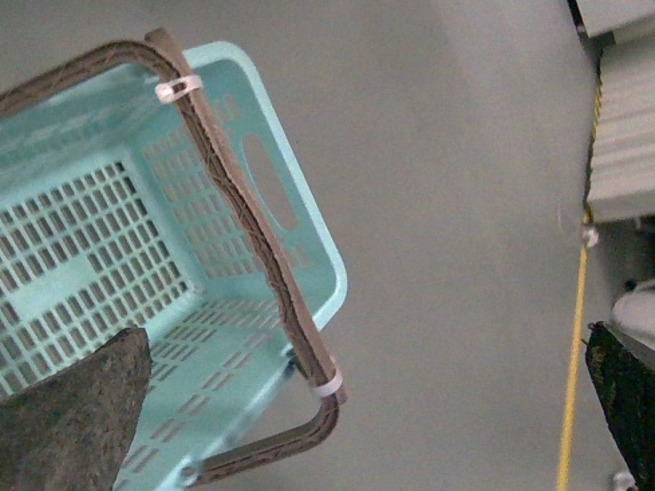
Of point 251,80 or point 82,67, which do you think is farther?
point 251,80

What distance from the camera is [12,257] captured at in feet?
1.684

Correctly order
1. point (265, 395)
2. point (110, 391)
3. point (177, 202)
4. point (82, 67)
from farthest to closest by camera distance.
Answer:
point (177, 202)
point (265, 395)
point (82, 67)
point (110, 391)

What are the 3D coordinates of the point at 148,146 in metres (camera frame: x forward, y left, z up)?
(0.600, 0.205, 0.113)

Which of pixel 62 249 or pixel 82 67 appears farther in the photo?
pixel 62 249

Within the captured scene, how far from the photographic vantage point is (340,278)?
0.573 m

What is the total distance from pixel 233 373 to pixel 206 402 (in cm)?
4.0

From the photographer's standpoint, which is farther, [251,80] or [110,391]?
[251,80]

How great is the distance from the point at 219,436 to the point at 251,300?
0.234 metres

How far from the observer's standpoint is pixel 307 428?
1.231ft

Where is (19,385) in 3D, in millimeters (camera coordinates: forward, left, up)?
(498, 292, -134)

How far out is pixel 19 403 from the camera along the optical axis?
0.070 m

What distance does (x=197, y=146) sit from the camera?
12.59 inches

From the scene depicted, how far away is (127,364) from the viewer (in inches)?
3.46

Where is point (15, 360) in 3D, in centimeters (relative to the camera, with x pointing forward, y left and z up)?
(50.0, 29.8, -11.0)

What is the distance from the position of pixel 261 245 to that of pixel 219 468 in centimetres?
16.6

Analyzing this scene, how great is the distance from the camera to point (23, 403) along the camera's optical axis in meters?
0.069

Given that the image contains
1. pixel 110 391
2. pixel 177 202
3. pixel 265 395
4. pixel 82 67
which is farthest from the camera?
pixel 177 202

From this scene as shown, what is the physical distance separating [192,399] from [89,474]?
1.367 feet

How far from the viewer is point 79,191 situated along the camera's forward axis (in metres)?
0.568

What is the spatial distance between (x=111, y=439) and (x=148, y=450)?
37.5cm

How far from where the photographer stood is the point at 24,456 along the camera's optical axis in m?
0.063

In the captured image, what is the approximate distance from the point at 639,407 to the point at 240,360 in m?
0.449
